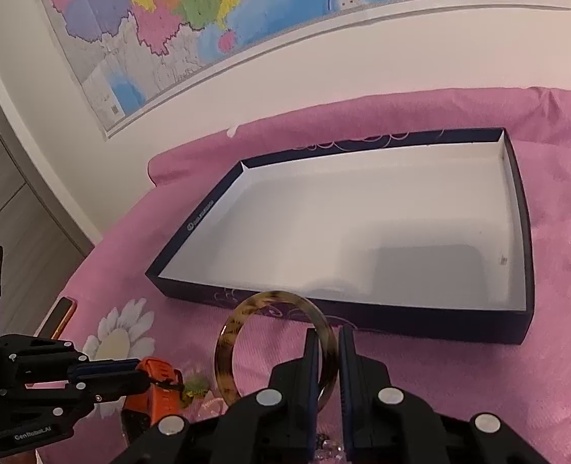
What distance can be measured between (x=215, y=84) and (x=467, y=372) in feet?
1.604

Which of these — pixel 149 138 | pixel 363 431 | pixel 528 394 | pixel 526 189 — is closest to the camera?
pixel 363 431

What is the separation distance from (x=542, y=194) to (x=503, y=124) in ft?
0.400

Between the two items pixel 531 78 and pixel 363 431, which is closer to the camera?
pixel 363 431

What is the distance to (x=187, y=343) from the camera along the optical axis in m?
0.228

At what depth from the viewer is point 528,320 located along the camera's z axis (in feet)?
0.340

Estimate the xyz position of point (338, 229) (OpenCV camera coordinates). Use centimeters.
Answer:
(4.3, -0.2, 24.9)

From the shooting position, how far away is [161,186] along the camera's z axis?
1.901 ft

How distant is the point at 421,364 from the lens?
0.140 metres

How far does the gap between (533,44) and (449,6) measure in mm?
96

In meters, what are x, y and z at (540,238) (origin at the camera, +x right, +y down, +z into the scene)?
(0.165, 0.001, 0.155)

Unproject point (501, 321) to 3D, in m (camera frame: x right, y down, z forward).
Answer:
(0.096, 0.039, 0.112)

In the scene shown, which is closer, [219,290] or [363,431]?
[363,431]

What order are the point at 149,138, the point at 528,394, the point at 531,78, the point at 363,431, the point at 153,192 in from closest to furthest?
1. the point at 363,431
2. the point at 528,394
3. the point at 531,78
4. the point at 153,192
5. the point at 149,138

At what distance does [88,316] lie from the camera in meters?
0.341

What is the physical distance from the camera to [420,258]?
19.2cm

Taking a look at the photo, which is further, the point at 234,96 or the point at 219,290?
the point at 234,96

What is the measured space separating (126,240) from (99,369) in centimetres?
32.2

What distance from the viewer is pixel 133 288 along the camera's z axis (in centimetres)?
33.1

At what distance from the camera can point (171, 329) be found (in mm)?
249

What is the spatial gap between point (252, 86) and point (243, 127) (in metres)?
0.068

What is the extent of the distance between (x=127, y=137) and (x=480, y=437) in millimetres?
802

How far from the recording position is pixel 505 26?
207 millimetres
